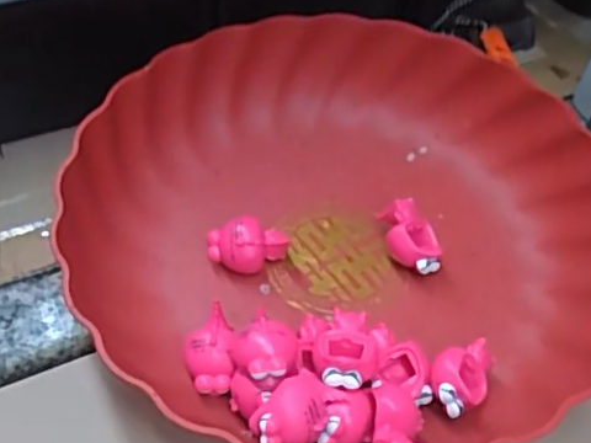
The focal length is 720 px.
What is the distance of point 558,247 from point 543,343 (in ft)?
0.193

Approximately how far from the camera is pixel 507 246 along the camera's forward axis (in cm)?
37.0

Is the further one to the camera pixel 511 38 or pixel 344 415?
pixel 511 38

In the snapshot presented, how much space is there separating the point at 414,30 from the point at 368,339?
0.183m

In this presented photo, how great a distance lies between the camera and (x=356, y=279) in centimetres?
34.7

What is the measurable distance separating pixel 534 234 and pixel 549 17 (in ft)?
0.654

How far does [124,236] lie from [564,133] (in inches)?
8.71

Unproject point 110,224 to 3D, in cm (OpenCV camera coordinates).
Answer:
(-8.7, 0.1, 33.9)

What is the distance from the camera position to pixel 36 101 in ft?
1.252

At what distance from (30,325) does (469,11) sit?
324 millimetres

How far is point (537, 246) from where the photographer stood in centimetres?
36.3

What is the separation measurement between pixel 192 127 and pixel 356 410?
0.180 m

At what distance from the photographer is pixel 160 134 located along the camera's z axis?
36.9 cm

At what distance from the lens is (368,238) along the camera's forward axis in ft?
1.178

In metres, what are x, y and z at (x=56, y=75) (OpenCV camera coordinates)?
(-0.124, -0.076, 0.376)

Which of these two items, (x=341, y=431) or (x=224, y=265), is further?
(x=224, y=265)

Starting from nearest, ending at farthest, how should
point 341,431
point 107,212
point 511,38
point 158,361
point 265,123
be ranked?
point 341,431 < point 158,361 < point 107,212 < point 265,123 < point 511,38

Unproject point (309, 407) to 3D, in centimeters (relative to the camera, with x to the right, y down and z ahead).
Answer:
(0.5, 6.6, 25.5)

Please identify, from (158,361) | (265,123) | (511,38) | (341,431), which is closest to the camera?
(341,431)

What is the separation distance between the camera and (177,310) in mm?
334

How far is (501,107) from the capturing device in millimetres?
388

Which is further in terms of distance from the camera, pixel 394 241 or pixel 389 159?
pixel 389 159

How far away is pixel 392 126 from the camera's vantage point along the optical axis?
40.3 centimetres
